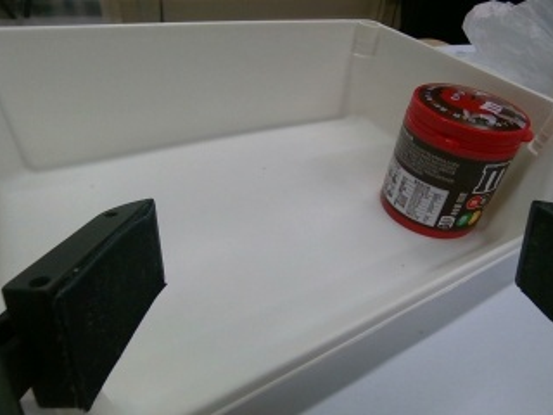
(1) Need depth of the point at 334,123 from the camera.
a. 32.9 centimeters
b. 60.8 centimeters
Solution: a
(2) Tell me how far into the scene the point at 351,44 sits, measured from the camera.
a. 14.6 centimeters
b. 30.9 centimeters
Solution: b
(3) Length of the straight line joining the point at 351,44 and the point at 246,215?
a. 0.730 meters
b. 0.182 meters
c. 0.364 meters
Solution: b
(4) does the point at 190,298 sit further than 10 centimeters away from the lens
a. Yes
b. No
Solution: a
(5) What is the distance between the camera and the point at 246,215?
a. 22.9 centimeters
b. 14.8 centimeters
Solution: a
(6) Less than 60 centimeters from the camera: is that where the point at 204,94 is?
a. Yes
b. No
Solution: a
